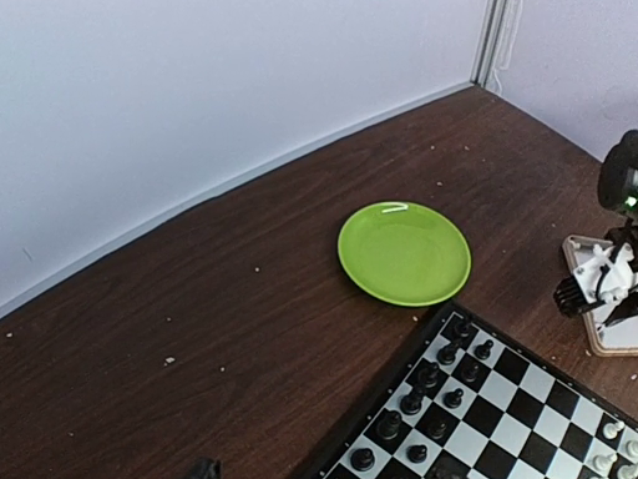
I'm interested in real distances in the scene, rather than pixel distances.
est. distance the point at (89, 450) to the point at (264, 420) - 17.2 cm
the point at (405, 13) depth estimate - 59.1 cm
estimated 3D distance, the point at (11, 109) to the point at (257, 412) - 37.8 cm
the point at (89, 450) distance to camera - 31.4 cm
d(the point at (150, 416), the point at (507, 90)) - 87.3 cm
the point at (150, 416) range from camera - 34.4 cm
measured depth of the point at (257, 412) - 35.2 cm
